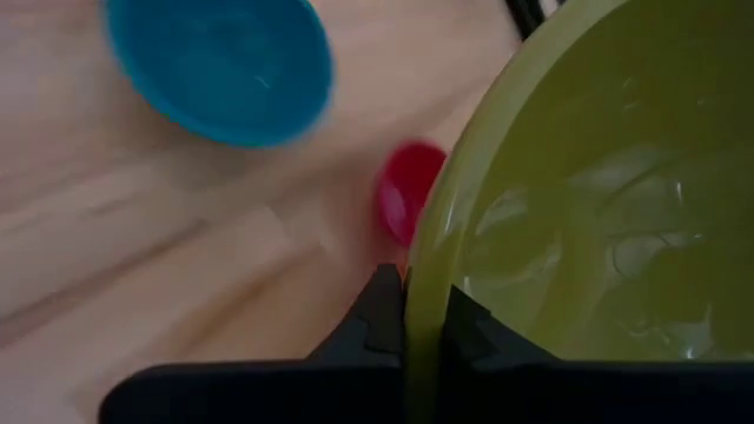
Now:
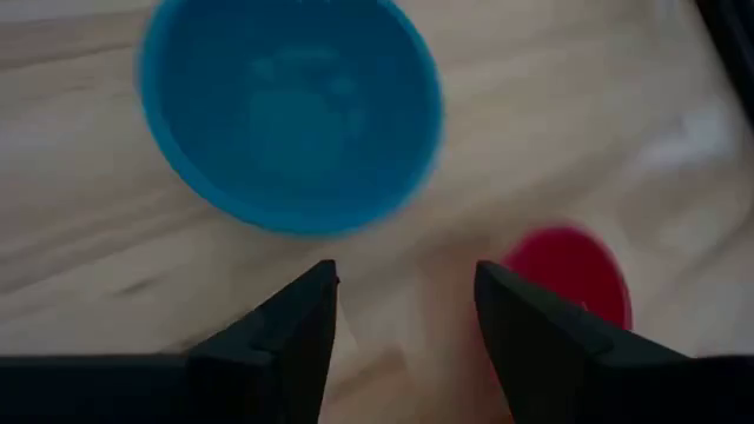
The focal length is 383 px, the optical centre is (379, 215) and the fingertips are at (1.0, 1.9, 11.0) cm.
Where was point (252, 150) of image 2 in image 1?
[192, 89]
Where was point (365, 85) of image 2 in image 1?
[273, 40]
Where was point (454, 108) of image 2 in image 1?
[341, 56]
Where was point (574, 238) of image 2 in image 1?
[422, 150]
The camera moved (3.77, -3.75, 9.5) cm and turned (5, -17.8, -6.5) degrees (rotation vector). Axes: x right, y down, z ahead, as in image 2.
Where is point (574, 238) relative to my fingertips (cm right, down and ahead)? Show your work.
Same point in image 1: (422, 150)
Lens distortion: small
Corrected for the turn = (422, 150) rotated by (-5, 17.8, 6.5) degrees = (556, 193)
Shift in y = 193 − 238 = -45 px
Pixels from centre = 193 − 215 = -22 px
Depth = (focal length × move down − pixels from centre × move ahead) ÷ shift = (383 × (-3.75) − (-22) × 9.5) ÷ (-45) = (-1436.25 − (-209)) ÷ (-45) = -1227.25 ÷ (-45) = 27.3 cm
Right of the camera = (x − centre x) × depth ÷ focal length = (574 − 379) × 27.3 ÷ 383 = 13.9 cm
Down from the camera = (y − centre y) × depth ÷ focal length = (238 − 215) × 27.3 ÷ 383 = 1.6 cm
From the fingertips = (right, down, depth) − fingertips = (13.9, 1.6, 27.3) − (1.0, 1.9, 11.0) = (12.9, -0.3, 16.3) cm
Would the fingertips close on that exact spot? no
